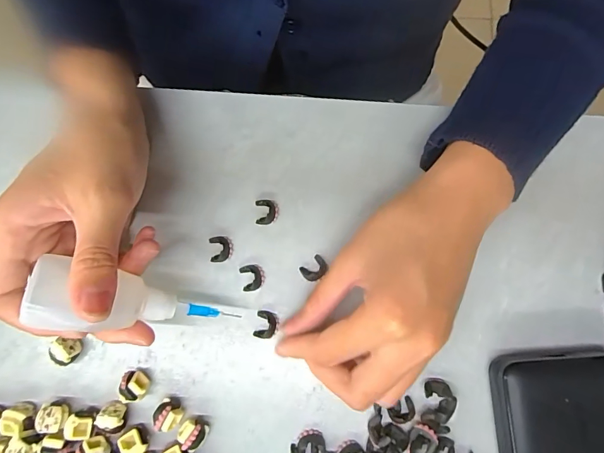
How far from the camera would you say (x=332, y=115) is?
275 mm

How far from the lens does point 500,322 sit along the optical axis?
0.838 ft

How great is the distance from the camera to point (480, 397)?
247mm

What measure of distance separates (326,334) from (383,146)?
0.431 feet

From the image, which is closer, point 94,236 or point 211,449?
point 94,236

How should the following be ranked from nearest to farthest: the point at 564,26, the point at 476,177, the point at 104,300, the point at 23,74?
the point at 104,300 < the point at 476,177 < the point at 564,26 < the point at 23,74

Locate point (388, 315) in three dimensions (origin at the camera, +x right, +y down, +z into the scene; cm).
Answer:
(3.9, 4.0, 18.7)

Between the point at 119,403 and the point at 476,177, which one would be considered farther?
the point at 119,403

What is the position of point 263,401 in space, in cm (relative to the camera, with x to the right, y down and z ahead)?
(-2.3, 10.5, 24.9)

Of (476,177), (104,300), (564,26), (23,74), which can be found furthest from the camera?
(23,74)

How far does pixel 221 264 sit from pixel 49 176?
10.5cm

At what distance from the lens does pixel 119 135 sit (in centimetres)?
21.1

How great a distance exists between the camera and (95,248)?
19.2 cm

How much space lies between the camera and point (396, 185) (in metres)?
0.269

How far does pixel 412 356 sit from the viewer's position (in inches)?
7.75

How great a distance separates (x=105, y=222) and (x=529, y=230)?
0.248 metres

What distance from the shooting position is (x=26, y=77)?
53.9 cm

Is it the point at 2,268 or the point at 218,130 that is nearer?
the point at 2,268

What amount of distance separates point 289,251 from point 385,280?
0.081 m

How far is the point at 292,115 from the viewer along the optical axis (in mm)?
274

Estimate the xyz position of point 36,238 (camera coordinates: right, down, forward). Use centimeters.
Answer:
(-13.0, 0.6, 20.2)

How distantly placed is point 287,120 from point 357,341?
0.496ft

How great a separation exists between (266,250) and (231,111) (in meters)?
0.096
